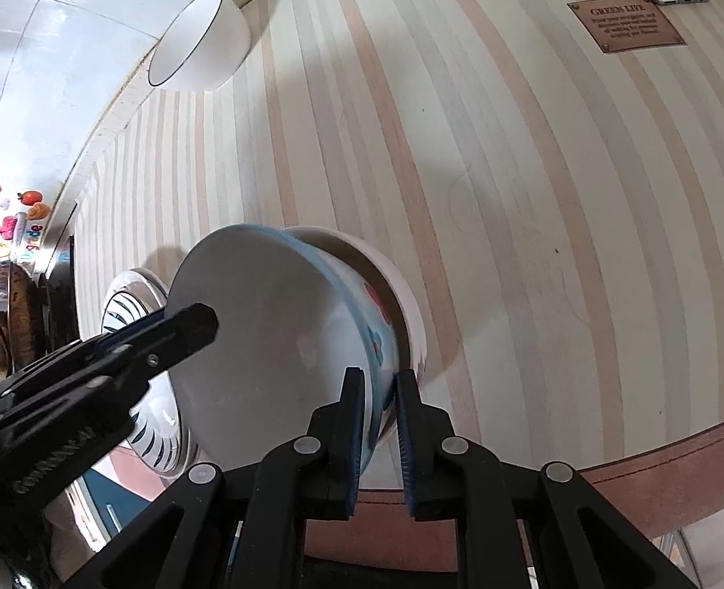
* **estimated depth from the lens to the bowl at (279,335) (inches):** 7
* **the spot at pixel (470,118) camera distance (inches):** 6
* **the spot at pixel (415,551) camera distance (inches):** 7
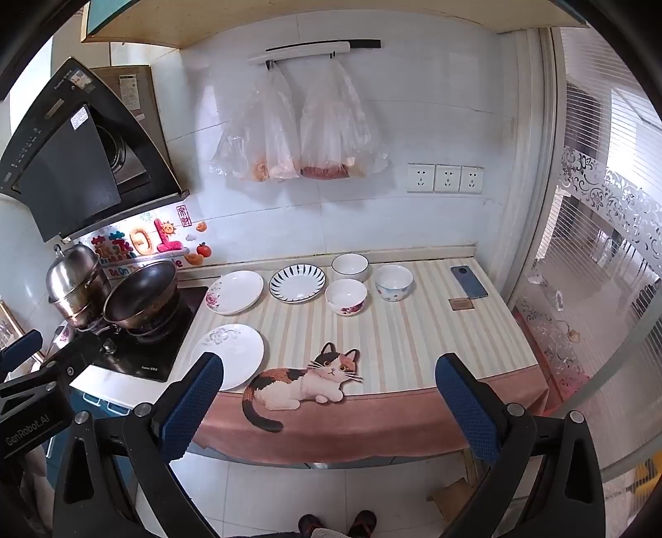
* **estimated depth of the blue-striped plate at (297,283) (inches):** 32
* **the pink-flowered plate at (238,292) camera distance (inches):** 32
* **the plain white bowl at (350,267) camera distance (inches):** 32
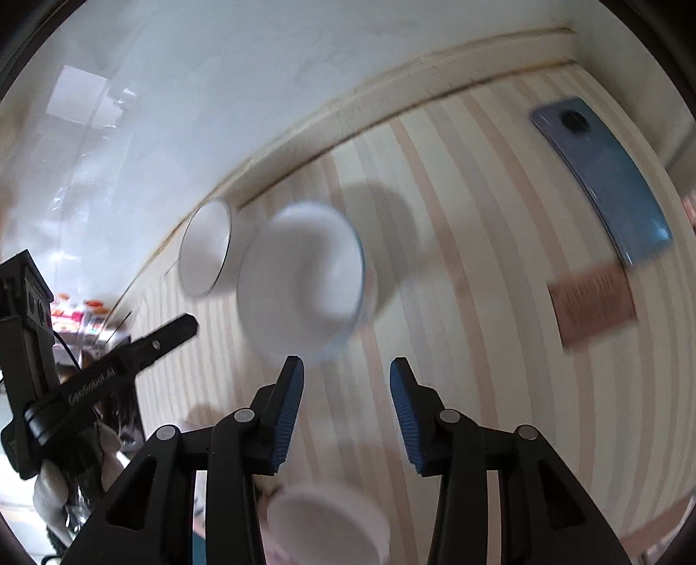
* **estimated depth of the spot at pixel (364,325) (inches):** 8
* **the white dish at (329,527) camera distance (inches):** 7
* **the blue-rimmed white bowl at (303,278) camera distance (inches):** 10
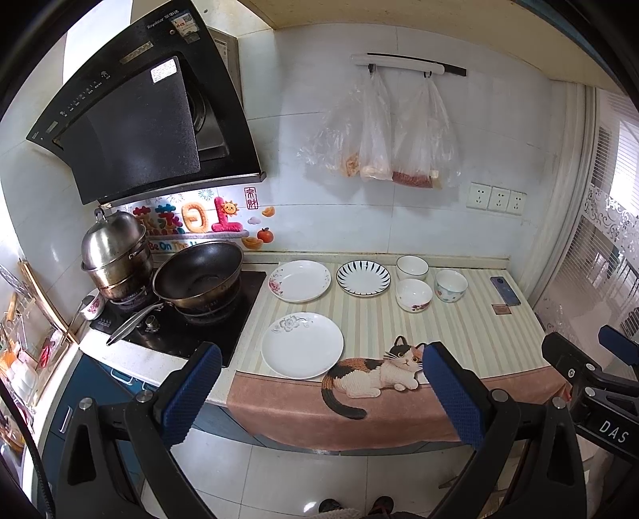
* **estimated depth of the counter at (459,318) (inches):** 25
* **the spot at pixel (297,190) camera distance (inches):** 29
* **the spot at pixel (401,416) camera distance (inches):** 17
